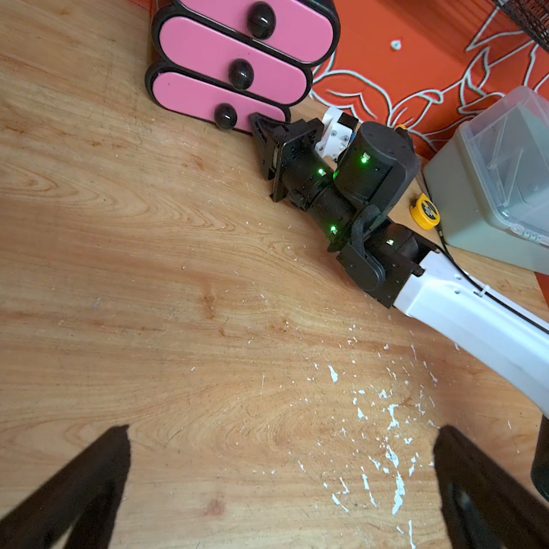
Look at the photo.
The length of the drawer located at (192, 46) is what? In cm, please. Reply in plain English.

Somewhere around 18.9 cm.

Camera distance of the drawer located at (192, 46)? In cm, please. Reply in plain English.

The drawer located at (192, 46) sits about 33.8 cm away.

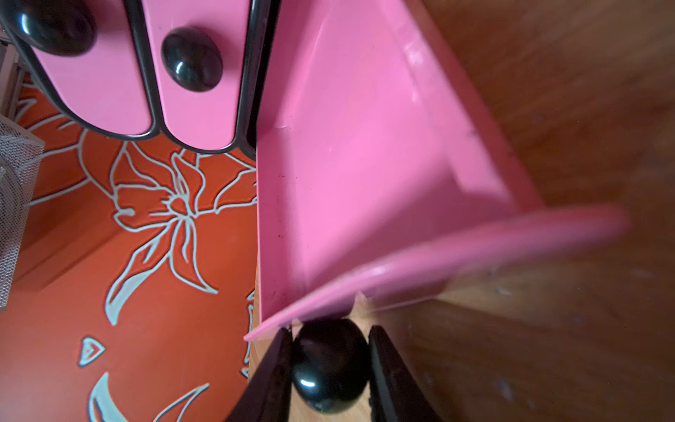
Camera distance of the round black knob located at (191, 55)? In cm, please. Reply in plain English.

The round black knob located at (191, 55) sits about 12.1 cm away.

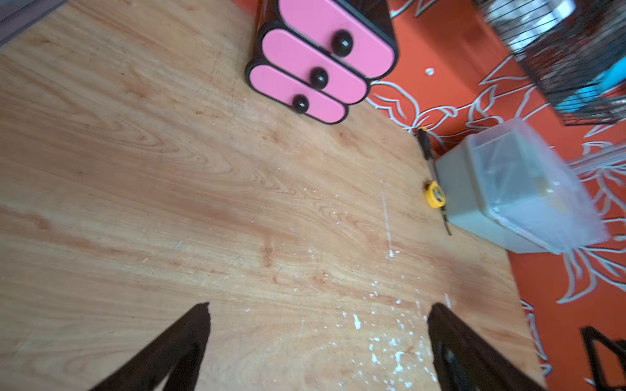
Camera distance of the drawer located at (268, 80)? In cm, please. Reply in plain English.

The drawer located at (268, 80) sits about 35.4 cm away.

